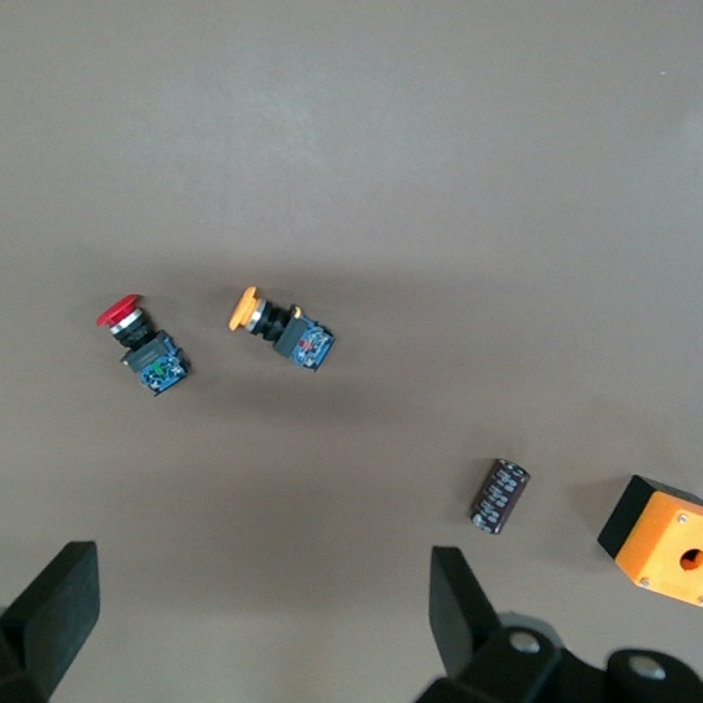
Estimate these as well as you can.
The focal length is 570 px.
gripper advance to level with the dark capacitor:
13 inches.
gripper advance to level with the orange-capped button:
12 inches.
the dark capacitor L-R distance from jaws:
7 inches to the right.
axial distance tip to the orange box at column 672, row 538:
11 inches.
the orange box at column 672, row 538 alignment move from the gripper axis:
12 inches to the right, 5 inches down.
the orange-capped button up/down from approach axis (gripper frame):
2 inches up.
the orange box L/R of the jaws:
Right.
